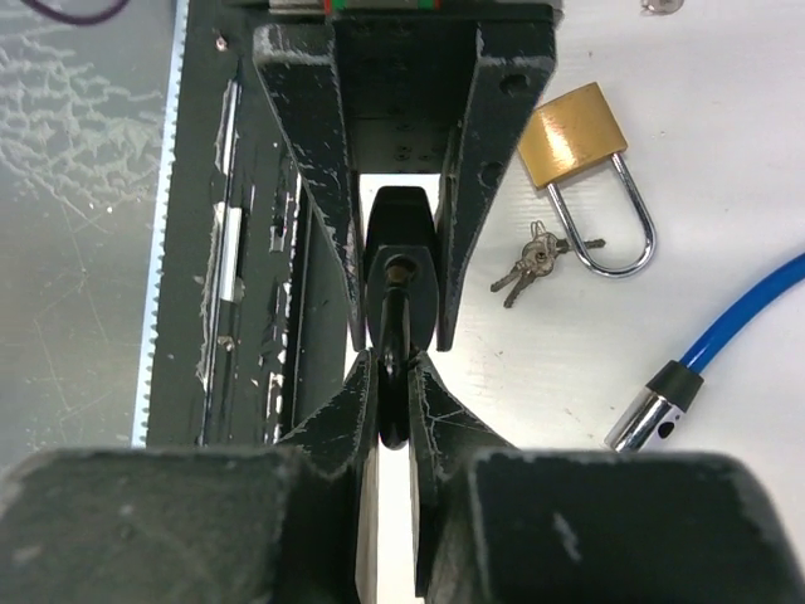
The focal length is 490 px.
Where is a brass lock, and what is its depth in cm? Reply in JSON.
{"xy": [571, 135], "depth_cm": 28.9}
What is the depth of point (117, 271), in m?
0.395
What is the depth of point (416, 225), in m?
0.169
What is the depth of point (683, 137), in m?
0.287
